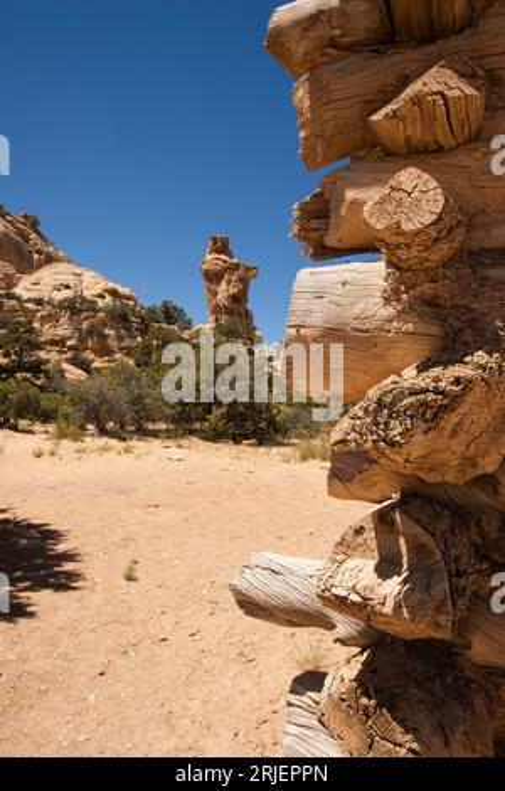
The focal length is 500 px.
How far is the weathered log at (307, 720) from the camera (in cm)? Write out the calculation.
Endpoints: (313, 670), (313, 757)
Physical size ≈ 38.3 cm
Size in the image = 757 - 670 = 87 px
Distance from the camera = focal length × physical size / size in the image = 500 × 38.3 / 87 = 220.1 cm
